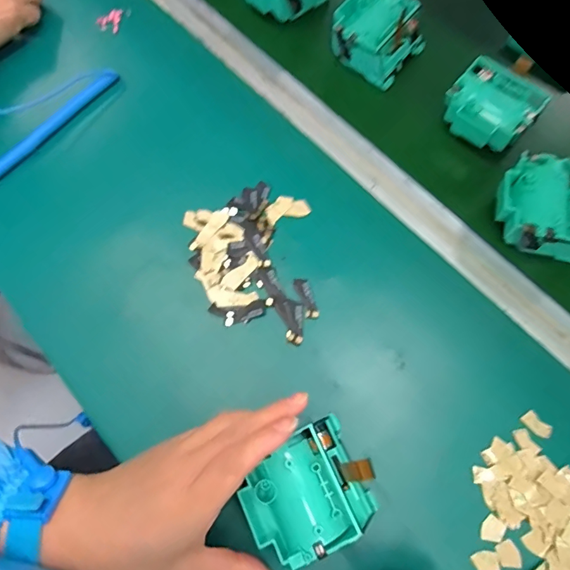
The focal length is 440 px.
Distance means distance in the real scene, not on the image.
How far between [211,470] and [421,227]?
26.3 centimetres

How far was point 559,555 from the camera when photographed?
0.985ft

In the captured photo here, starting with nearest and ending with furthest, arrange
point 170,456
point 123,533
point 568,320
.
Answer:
point 123,533, point 170,456, point 568,320

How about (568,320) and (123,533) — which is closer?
(123,533)

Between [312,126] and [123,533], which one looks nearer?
[123,533]

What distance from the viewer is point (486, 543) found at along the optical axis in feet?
1.009

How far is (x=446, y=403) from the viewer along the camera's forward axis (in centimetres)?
34.4

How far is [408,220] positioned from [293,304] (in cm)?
13.0

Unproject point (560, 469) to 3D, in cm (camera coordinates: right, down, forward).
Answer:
(19.8, 13.3, 31.8)

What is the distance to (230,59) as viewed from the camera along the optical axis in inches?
17.88

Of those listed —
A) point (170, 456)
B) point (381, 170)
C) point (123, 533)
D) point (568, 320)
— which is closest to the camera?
point (123, 533)

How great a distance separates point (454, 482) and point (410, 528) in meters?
0.046

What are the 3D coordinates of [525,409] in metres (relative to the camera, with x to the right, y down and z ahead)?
(0.182, 0.094, 0.334)

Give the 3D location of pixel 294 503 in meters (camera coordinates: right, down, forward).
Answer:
(0.006, 0.141, 0.285)

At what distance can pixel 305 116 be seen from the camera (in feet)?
1.392

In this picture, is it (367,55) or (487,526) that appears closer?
(487,526)

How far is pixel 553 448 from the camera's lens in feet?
1.059

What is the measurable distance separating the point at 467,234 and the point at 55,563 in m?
0.381

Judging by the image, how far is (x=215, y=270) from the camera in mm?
371

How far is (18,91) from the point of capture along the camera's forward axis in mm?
455

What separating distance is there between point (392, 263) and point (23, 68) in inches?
17.37

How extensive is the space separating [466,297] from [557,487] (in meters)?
0.150

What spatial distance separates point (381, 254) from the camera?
0.396 meters
